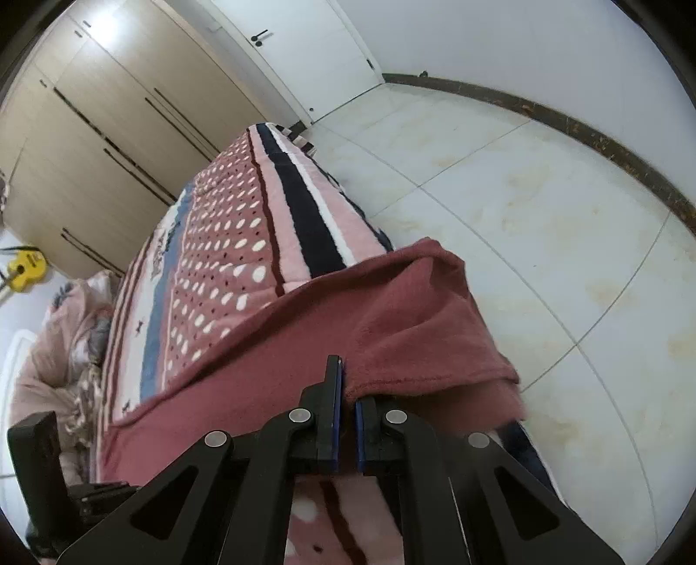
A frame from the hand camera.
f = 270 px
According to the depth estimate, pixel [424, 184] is 982 millimeters from the camera.
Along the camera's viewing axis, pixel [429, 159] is 1046 millimeters out.
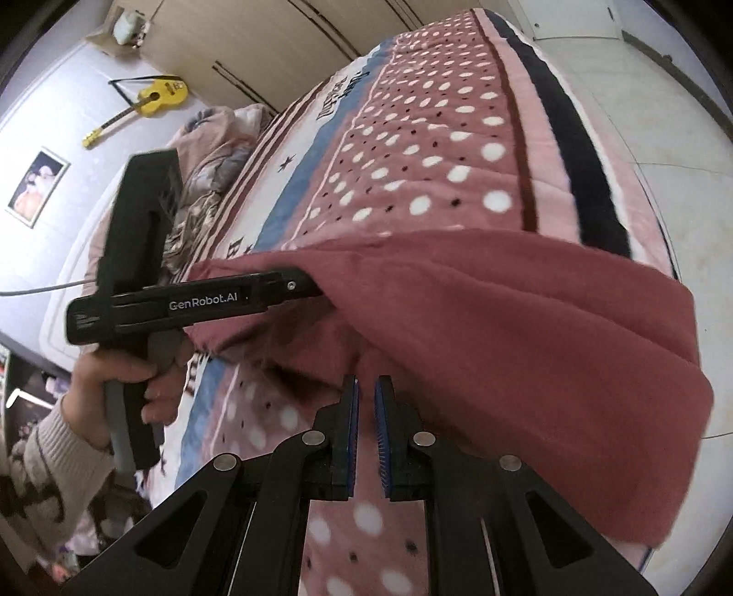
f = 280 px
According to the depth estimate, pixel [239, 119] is 856 millimeters from the camera.
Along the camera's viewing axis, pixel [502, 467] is 61 millimeters out.
